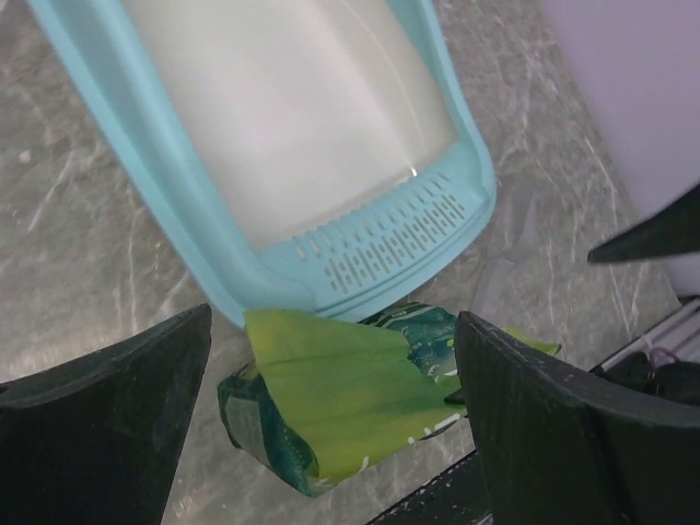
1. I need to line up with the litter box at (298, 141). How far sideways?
left 5.5 cm
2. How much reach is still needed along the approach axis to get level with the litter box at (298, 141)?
33.1 cm
